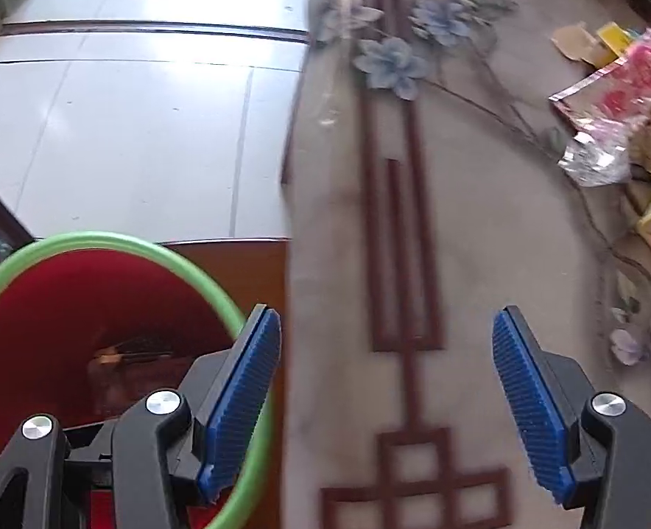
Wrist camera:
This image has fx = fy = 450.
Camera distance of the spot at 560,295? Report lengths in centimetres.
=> I'd estimate 26.8 cm.
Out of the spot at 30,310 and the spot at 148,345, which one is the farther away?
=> I think the spot at 148,345.
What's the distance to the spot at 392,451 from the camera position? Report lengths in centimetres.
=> It's 21.8 cm away.
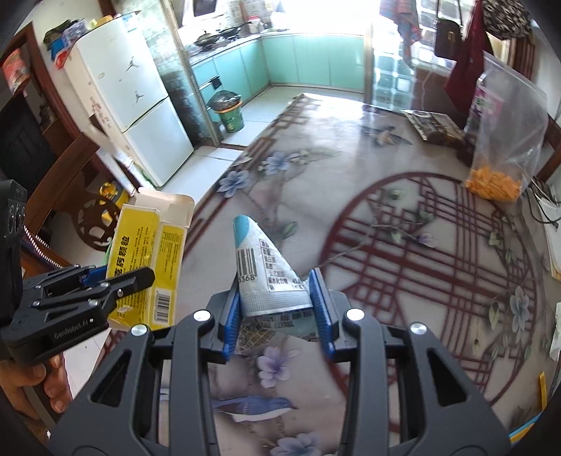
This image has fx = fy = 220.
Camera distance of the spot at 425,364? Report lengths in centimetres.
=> I'd estimate 4.3 cm.
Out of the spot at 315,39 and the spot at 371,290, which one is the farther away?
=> I think the spot at 315,39.
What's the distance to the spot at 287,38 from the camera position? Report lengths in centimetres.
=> It's 182.0 cm away.
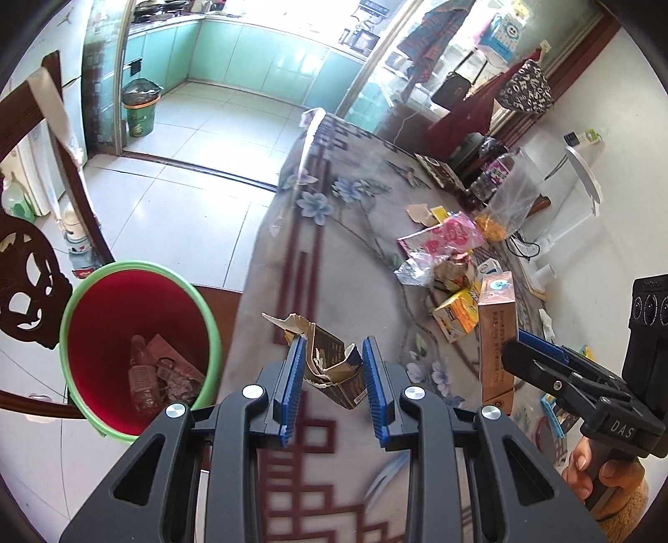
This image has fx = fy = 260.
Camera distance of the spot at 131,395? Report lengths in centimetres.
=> I'd estimate 30.5 cm.
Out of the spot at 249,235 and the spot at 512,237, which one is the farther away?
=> I think the spot at 249,235.
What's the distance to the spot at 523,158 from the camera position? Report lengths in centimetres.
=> It's 45.6 cm away.
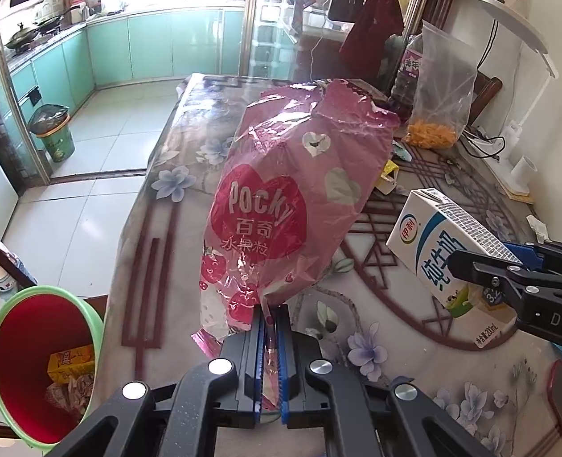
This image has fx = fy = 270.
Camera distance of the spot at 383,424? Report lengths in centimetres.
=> I'd estimate 5.9 cm.
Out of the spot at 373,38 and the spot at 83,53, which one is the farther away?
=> I think the spot at 83,53.
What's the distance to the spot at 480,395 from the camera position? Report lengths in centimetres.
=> It's 21.7 cm away.
